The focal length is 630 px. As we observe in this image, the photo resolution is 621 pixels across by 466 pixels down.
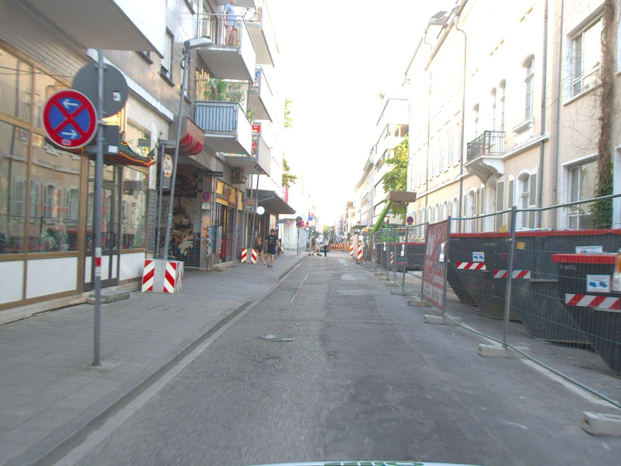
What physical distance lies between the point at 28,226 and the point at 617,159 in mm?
13475

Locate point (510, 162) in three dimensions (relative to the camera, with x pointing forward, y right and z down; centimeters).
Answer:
(2426, 785, -265)

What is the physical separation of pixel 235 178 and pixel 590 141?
17.0m

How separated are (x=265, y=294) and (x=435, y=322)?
7727mm

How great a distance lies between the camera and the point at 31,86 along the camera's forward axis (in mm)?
9735

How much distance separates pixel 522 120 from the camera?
76.7ft

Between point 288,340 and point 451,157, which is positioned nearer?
point 288,340

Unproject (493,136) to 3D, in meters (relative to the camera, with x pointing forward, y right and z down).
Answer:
(27.91, 8.26, -4.17)

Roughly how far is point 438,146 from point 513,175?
17519 mm

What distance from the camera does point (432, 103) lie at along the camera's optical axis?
4405 cm

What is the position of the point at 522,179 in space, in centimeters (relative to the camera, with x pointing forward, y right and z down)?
(2313, 796, -192)

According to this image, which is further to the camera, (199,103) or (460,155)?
(460,155)

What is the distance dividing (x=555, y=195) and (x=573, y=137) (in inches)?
75.3

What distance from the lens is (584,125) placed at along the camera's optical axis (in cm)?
1770

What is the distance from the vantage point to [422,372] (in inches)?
284

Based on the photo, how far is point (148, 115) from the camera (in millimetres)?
15720

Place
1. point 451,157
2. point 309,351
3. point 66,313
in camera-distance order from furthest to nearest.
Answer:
1. point 451,157
2. point 66,313
3. point 309,351

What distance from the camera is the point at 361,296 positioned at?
18.1m

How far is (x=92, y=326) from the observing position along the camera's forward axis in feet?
32.1

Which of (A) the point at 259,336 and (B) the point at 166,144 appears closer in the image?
(A) the point at 259,336

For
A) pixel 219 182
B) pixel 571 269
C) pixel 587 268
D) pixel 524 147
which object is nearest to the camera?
pixel 587 268

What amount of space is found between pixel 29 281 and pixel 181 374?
12.1ft

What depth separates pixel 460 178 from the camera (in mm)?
33158
